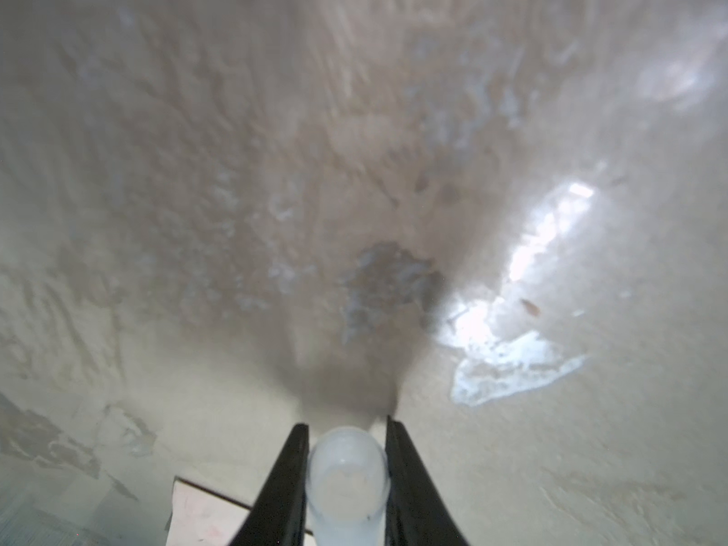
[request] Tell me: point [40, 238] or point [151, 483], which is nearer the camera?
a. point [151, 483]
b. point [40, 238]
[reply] b. point [40, 238]
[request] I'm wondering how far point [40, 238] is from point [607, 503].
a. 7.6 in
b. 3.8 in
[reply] a. 7.6 in
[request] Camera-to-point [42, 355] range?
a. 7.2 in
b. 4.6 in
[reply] b. 4.6 in
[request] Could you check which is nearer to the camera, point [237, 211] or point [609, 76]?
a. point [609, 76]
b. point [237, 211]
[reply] a. point [609, 76]
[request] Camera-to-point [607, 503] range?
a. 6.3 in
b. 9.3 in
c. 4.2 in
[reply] c. 4.2 in
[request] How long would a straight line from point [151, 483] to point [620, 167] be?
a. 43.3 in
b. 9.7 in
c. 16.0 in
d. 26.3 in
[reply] b. 9.7 in
